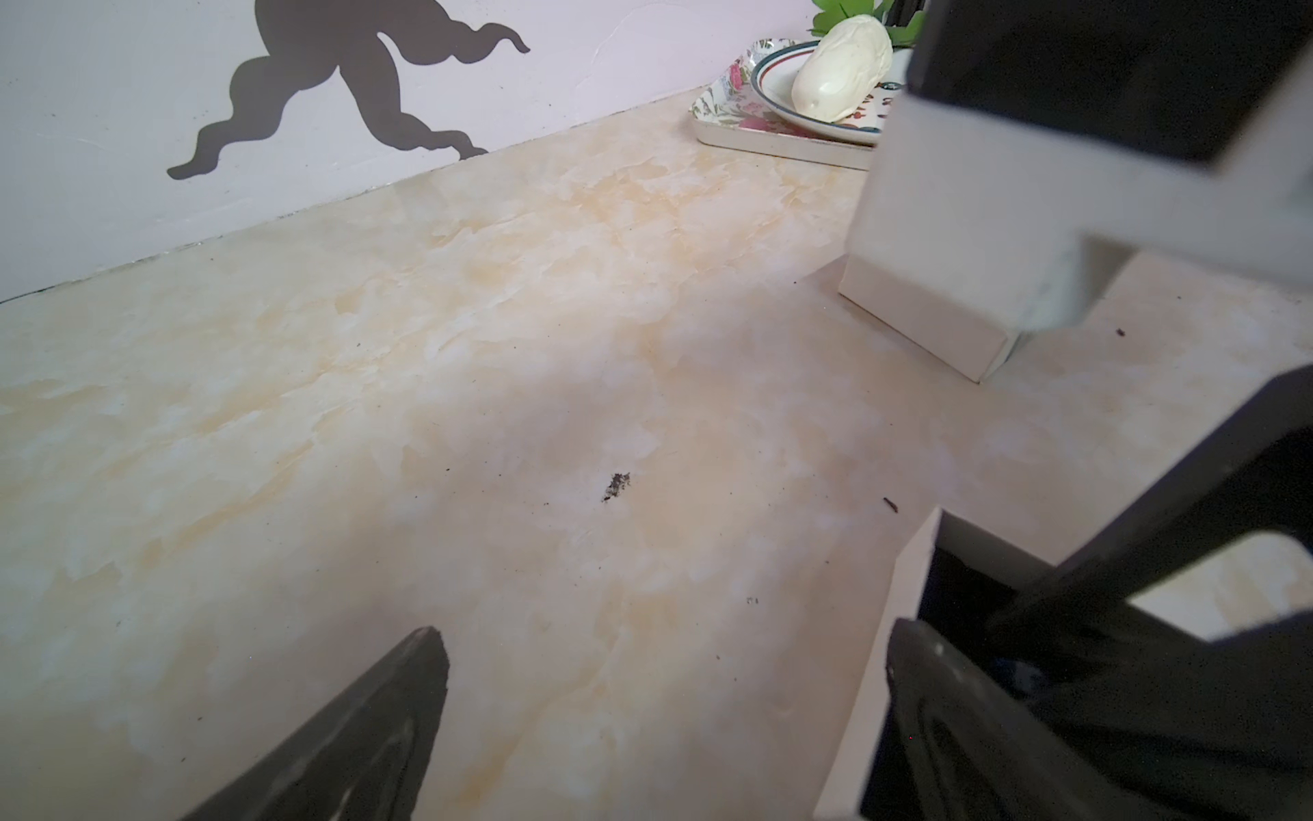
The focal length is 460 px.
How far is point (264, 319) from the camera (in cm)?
23.1
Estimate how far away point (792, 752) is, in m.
0.12
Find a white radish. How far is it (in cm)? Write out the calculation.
Pixel: (850, 61)
Edge pixels: (816, 47), (868, 93)
Size in pixels = √((868 − 816)² + (93 − 47)²) = 69 px
Physical size ≈ 4.7 cm
Distance = focal length × physical size / size in pixels = 460 × 4.7 / 69 = 31.3 cm
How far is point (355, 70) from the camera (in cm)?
31.0
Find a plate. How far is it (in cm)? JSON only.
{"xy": [777, 70], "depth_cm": 36.8}
